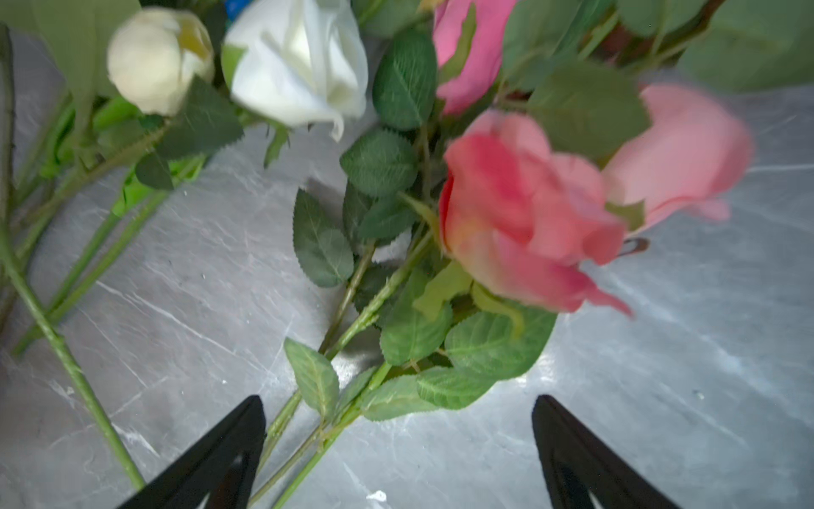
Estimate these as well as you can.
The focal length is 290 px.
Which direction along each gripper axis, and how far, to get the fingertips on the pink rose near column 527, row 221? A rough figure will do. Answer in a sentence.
Head 1 inch right, 2 inches up and 1 inch forward.
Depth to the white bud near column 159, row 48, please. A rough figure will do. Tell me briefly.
Close to 5 inches.
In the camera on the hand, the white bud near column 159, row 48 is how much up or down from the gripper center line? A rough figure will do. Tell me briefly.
About 4 inches up.
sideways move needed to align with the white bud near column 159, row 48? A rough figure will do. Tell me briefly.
4 inches left or so.
